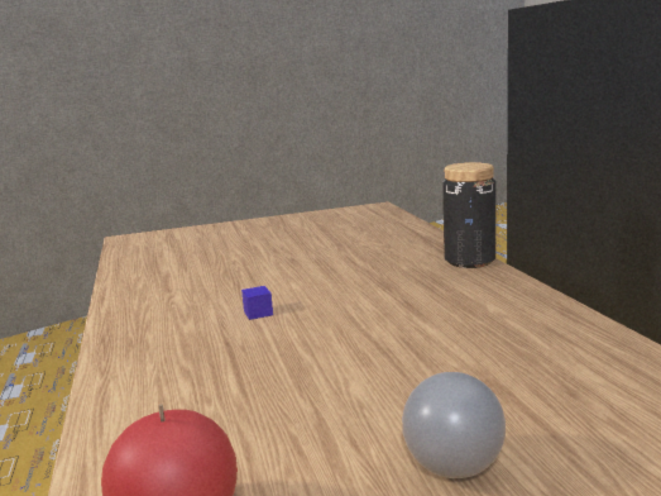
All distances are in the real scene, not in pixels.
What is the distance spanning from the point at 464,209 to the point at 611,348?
0.897 feet

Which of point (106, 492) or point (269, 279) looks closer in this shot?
point (106, 492)

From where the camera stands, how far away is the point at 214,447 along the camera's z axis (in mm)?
376

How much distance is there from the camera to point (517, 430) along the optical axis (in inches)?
18.68

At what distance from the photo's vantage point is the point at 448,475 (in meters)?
0.409

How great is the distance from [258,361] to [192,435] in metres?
0.242

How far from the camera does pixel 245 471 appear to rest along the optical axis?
17.75 inches

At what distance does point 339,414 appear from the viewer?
20.23 inches

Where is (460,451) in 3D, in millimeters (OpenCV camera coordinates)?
(79, 122, 395)

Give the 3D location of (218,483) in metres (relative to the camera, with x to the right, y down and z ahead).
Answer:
(-0.063, 0.132, 0.370)

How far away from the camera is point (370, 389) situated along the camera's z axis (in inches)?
21.62

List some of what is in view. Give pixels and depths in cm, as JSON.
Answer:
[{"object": "ball", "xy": [454, 425], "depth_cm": 39.6}, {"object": "jar", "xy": [469, 215], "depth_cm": 80.9}, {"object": "block", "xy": [257, 303], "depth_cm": 71.2}]

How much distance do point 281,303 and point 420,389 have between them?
35.7cm

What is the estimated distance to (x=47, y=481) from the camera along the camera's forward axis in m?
1.639

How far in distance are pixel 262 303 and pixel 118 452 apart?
1.151 feet

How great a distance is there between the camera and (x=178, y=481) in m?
0.357
